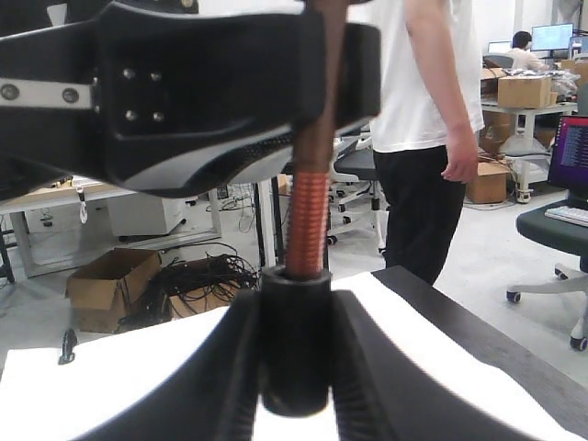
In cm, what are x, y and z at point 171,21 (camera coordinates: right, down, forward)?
(-3.0, -4.2, 10.8)

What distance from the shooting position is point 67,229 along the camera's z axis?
320.5 centimetres

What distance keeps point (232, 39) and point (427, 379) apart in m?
0.079

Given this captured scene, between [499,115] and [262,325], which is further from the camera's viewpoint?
[499,115]

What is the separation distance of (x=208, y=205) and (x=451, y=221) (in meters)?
2.427

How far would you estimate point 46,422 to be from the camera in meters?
0.544

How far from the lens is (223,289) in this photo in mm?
1912

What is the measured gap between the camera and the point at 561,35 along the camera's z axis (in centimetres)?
430.6

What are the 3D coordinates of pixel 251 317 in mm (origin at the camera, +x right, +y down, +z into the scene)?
(-10, 26, 100)

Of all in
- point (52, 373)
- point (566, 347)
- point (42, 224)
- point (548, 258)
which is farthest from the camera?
point (42, 224)

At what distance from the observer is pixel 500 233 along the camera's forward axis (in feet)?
8.692

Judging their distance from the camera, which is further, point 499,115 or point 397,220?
point 499,115

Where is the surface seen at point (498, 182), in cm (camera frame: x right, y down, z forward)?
(135.9, -11.2, 303.0)

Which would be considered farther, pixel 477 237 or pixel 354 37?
pixel 477 237

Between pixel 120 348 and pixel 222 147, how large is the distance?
2.170ft

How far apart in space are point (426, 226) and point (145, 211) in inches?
80.96

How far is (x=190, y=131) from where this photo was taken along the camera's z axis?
0.115m

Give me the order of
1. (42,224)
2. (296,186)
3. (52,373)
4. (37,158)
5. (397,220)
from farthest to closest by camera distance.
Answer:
(42,224) → (397,220) → (52,373) → (37,158) → (296,186)

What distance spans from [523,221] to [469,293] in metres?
0.433

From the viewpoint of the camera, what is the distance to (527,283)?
2.100m

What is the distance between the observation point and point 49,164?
0.419 ft

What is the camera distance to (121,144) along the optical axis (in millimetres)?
122

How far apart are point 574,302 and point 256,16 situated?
222.4 cm
